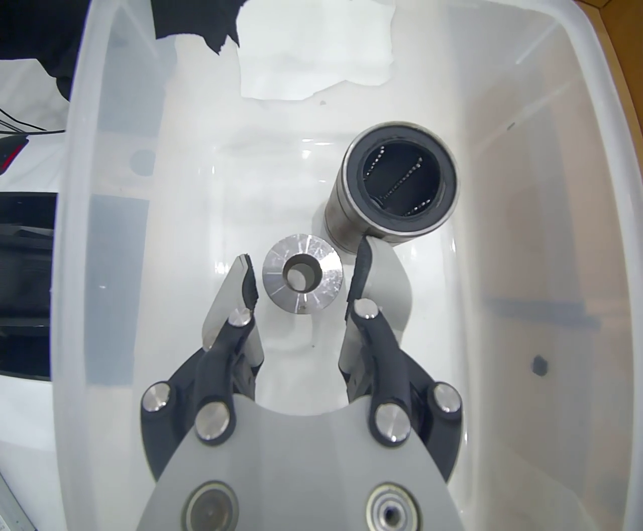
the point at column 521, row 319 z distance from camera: 0.120 m.
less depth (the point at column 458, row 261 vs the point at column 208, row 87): The point at column 208, row 87.
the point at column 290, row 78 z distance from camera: 0.179 m.
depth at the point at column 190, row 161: 0.165 m.
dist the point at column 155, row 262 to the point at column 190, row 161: 0.073 m.
